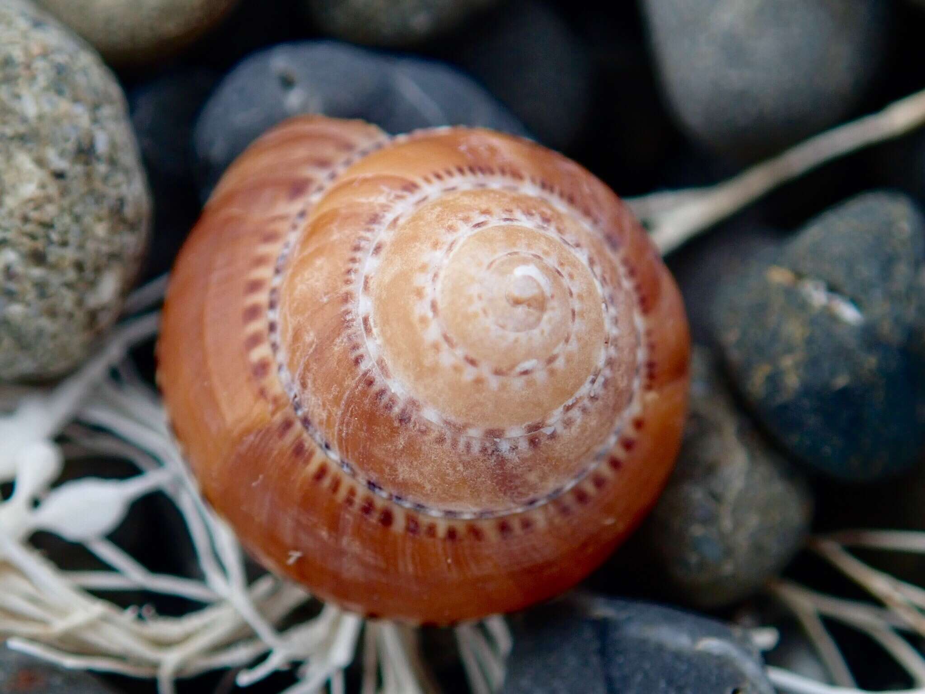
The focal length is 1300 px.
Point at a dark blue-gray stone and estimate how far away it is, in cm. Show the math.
Pixel: (335, 96)
Edges: (202, 113), (485, 91)
Size in the image = √((485 - 202)² + (113 - 91)²) = 284 px
Physical size ≈ 1.9 cm
Depth = focal length · physical size / size in the image = 1300 · 1.9 / 284 = 8.7 cm
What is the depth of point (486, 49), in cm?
9.5
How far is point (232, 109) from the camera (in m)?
0.084
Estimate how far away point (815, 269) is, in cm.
8.3
